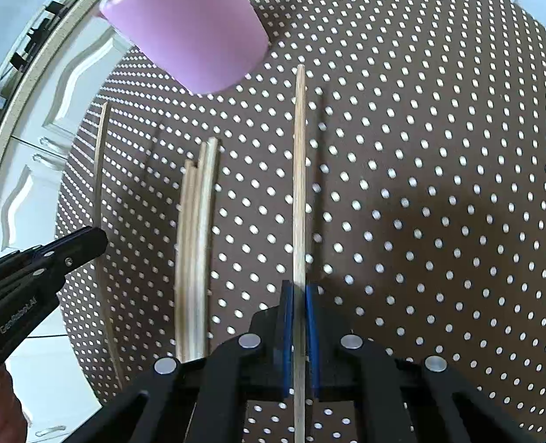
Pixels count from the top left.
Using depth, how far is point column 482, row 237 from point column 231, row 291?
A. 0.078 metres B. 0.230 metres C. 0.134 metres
C
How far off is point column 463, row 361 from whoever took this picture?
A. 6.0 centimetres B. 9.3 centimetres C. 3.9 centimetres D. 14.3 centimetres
B
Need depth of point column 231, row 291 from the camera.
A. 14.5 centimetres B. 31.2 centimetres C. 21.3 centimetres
A
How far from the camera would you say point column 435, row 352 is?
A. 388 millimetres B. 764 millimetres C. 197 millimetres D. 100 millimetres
D
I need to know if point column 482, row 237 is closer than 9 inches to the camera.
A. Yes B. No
A
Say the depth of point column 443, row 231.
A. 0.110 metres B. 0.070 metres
A
